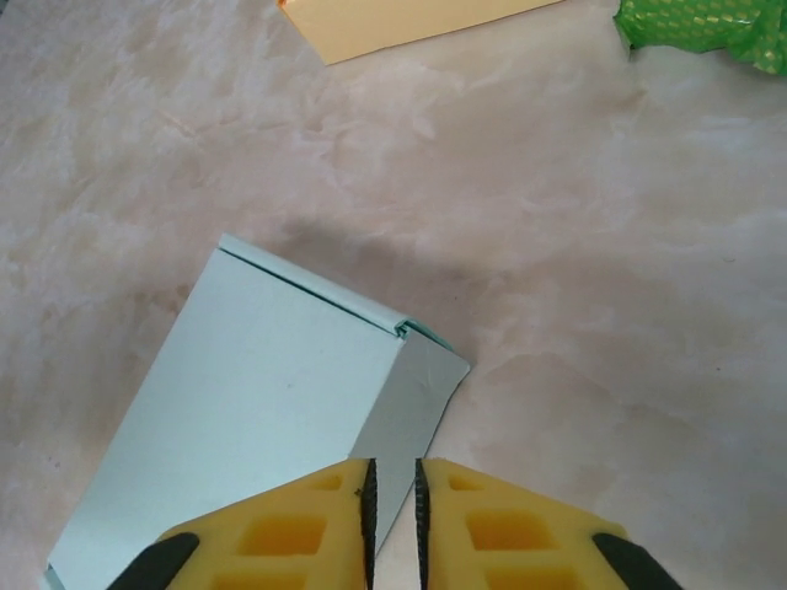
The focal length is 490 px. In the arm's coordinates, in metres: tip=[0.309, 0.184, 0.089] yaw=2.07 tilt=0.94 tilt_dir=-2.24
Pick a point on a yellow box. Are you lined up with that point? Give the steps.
Yellow box: pixel (394, 25)
Going straight down, the gripper lands at: (509, 489)
Error right in the image ≈ -0.031 m
Error up in the image ≈ 0.213 m
Image right, in the arm's axes = (cos(yaw), sin(yaw)) = (cos(2.07), sin(2.07)) = (-0.479, 0.878)
Image up, in the arm's axes = (-sin(yaw), cos(yaw)) = (-0.878, -0.479)
Move = error right × image right + error up × image up = -0.031 × (-0.479, 0.878) + 0.213 × (-0.878, -0.479) = (-0.172, -0.129) m
Goal = tip + move = (0.309, 0.184) + (-0.172, -0.129) = (0.137, 0.055) m
Distance to move = √((-0.172)² + (-0.129)²) = 0.215 m
Lined up (within 0.02 m)? 0.215 ≥ 0.02, so no
